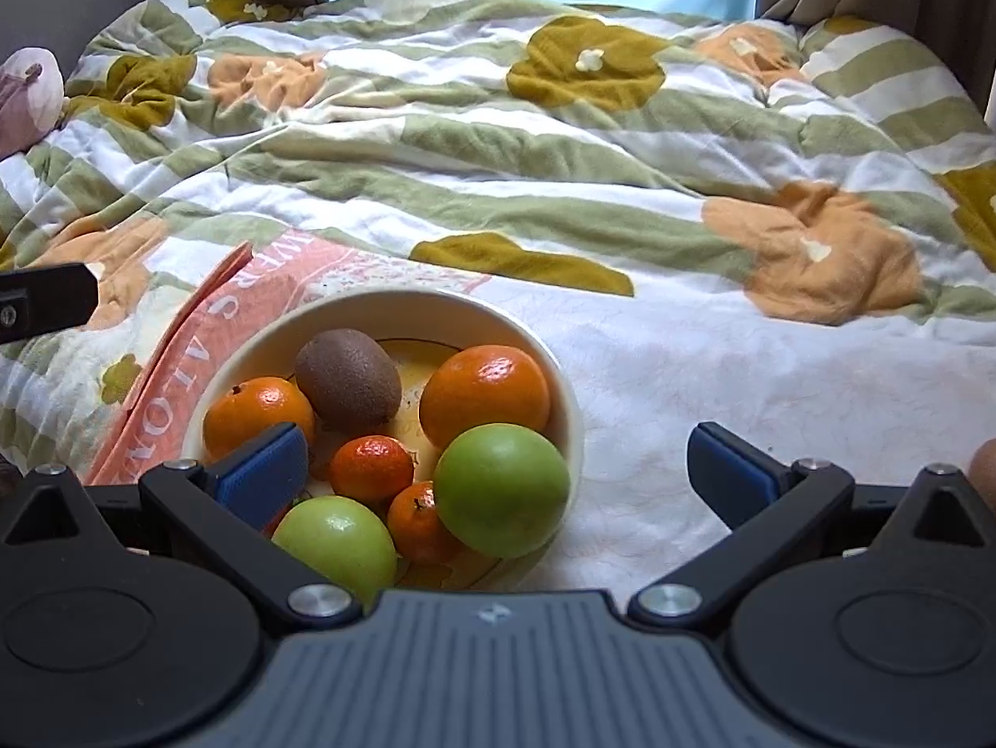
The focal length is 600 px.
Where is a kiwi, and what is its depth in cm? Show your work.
Location: (348, 379)
Endpoints: (313, 406), (389, 357)
Span in pixels = sqrt((389 - 313)^2 + (406 - 357)^2) = 90 px
Actual span: about 4.7 cm
Depth = focal length * actual span / span in pixels = 600 * 4.7 / 90 = 31.3 cm
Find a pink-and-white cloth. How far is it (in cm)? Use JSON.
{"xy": [764, 403], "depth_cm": 30.2}
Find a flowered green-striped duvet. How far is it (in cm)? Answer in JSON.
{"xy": [484, 131], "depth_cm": 81.2}
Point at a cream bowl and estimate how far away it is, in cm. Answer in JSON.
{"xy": [568, 391], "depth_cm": 28.1}
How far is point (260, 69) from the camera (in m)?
0.986
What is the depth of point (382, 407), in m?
0.288
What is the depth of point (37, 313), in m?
0.124
